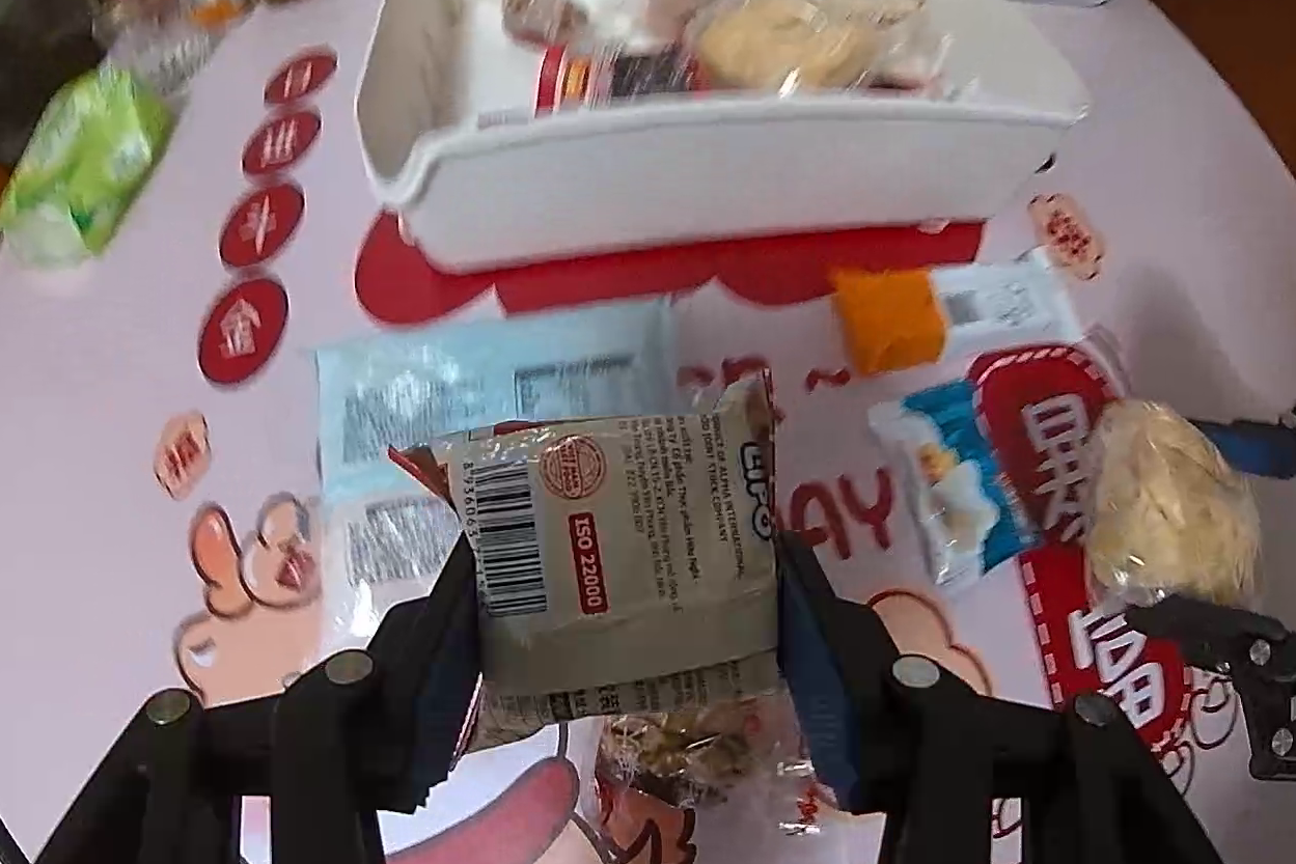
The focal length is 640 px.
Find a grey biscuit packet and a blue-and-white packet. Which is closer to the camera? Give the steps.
Grey biscuit packet: at (628, 547), depth ≈ 10.1 cm
Blue-and-white packet: at (950, 484), depth ≈ 20.9 cm
Comparison: 10.1 < 20.9
Answer: grey biscuit packet
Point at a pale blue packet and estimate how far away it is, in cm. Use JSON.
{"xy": [483, 388], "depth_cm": 22.5}
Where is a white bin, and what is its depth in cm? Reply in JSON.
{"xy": [734, 204], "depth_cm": 25.4}
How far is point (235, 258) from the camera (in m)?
0.290
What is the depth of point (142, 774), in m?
0.050
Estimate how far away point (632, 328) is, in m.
0.241
